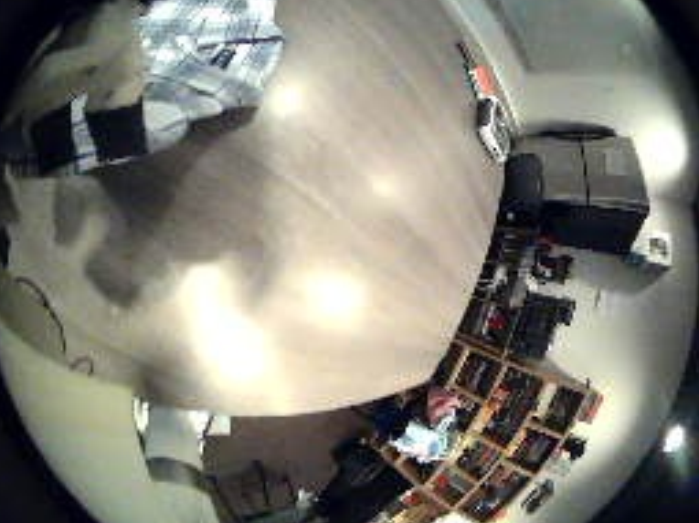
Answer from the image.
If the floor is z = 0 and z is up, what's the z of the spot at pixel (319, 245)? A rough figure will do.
about 0 centimetres

